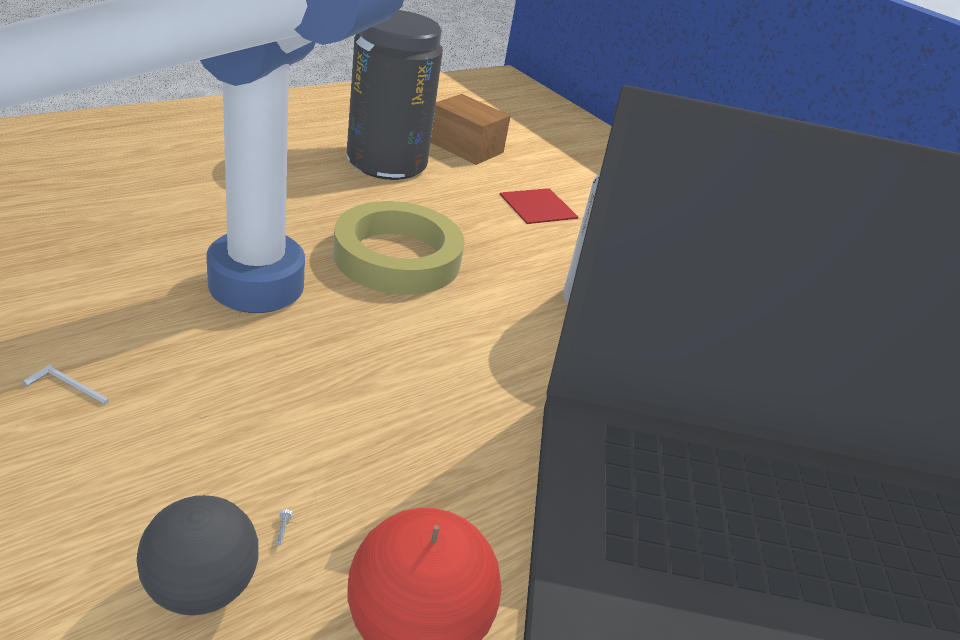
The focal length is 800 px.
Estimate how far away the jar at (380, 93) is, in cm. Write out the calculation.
True size: about 8.0 cm
Endpoints: (351, 91), (436, 97)
Size in pixels = sqrt((436 - 351)^2 + (97 - 91)^2) = 85 px
Depth = focal length * true size / size in pixels = 800 * 8.0 / 85 = 75.3 cm
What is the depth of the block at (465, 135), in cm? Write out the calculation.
True size: about 6.3 cm
Endpoints: (457, 155), (480, 103)
Size in pixels = sqrt((480 - 457)^2 + (155 - 103)^2) = 57 px
Depth = focal length * true size / size in pixels = 800 * 6.3 / 57 = 88.4 cm
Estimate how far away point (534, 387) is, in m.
0.582
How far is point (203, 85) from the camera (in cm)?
262.2
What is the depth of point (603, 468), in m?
0.511
